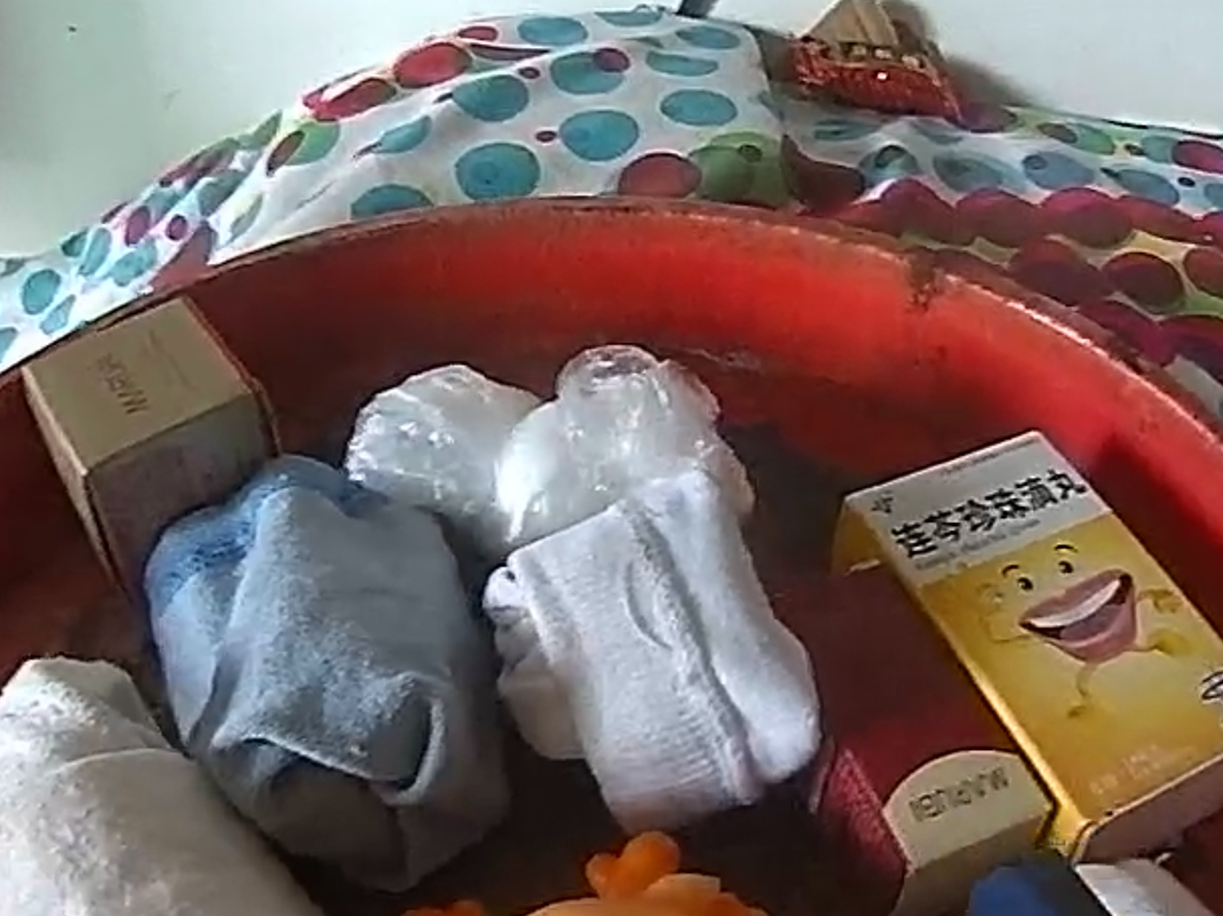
Find the dark red box and give the pixel.
(919,812)
Does a 0.062m opening suffice to grasp the beige box @ (152,428) across its width?
Yes
Point to a yellow box, then give the depth in m.
(1060,650), 0.205m
Work out how far the white sock @ (656,670) is from the camera's viewpoint. Use m.
0.197m
